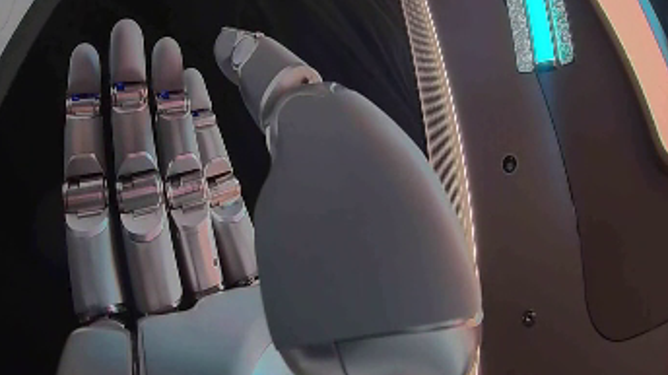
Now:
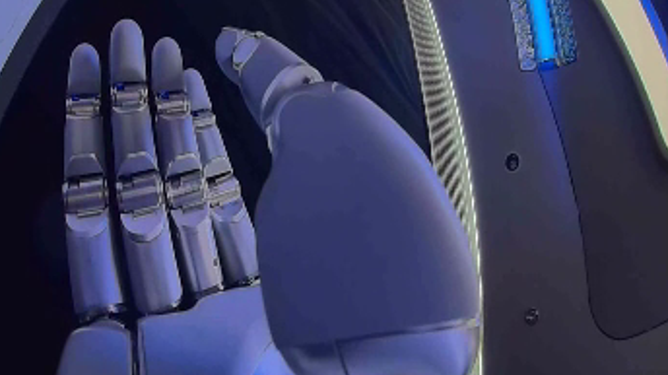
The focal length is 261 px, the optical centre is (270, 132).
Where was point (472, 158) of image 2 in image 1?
[470, 160]
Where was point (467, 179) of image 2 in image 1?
[463, 181]
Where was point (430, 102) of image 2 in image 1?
[427, 104]
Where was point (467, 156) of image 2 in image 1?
[464, 158]
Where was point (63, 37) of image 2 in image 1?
[56, 37]
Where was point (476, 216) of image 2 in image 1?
[473, 218]
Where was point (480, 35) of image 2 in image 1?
[478, 38]
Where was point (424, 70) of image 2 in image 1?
[421, 73]
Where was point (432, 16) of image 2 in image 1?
[429, 18]
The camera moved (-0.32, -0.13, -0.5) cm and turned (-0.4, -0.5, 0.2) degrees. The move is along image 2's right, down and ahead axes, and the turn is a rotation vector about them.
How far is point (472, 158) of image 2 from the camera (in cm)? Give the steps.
In image 1: (470, 160)
Lens distortion: too large to triangulate
Depth ≈ 133.7 cm
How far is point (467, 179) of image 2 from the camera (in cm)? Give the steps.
In image 1: (463, 181)
Lens distortion: too large to triangulate
Depth ≈ 134.1 cm
